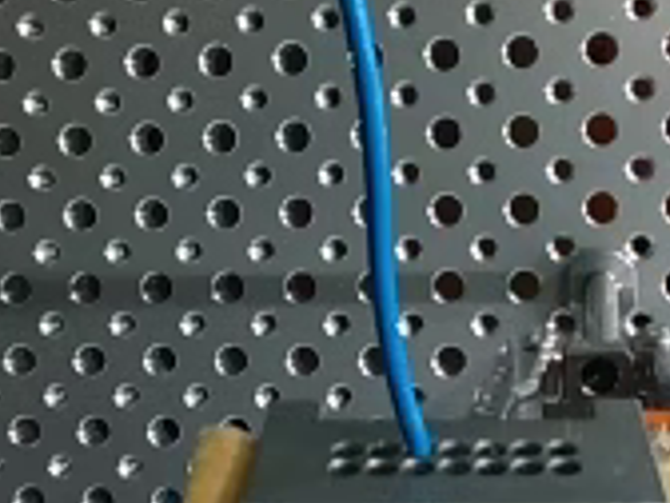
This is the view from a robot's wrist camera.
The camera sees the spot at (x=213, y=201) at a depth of 32.0 centimeters.
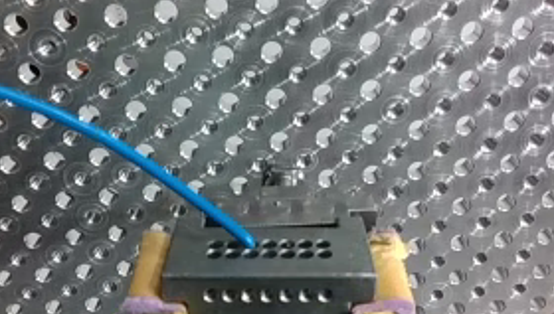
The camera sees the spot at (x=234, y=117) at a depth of 25.6 centimeters.
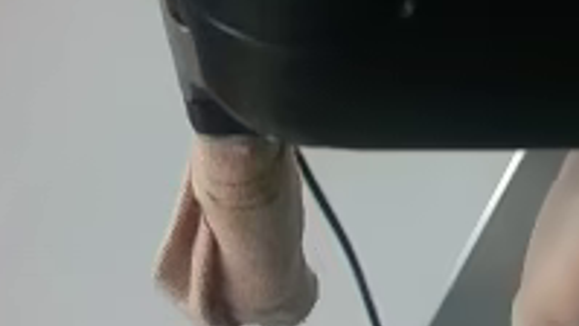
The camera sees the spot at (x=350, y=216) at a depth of 40.6 centimeters.
